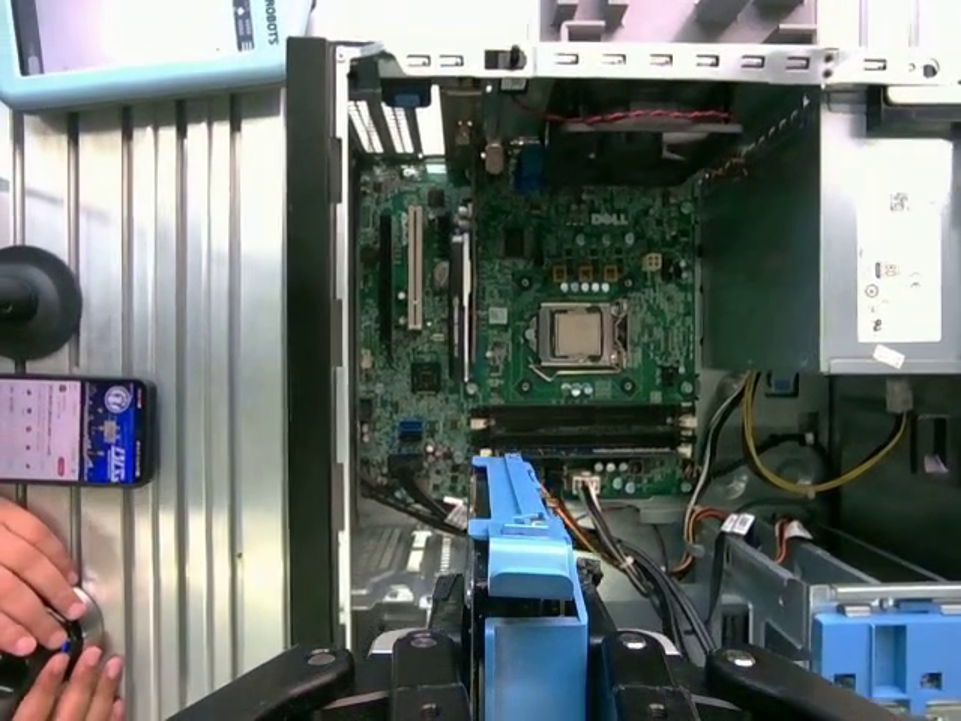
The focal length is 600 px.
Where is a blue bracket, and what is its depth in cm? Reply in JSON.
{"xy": [535, 654], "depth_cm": 12.2}
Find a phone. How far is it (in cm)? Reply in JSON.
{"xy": [71, 428], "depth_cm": 42.3}
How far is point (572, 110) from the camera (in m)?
0.293
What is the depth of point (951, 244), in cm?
29.3
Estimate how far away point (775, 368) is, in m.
0.335
